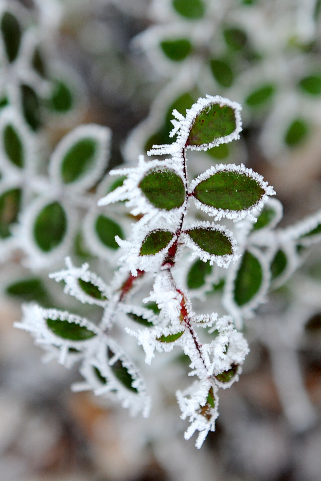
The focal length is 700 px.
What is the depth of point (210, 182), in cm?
20.1
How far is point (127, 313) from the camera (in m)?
0.235
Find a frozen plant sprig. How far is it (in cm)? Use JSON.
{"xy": [205, 242], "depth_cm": 20.3}
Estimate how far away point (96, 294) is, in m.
0.229
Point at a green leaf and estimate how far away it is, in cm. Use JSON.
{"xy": [229, 191], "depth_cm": 20.0}
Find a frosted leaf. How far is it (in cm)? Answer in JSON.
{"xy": [239, 210], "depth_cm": 19.9}
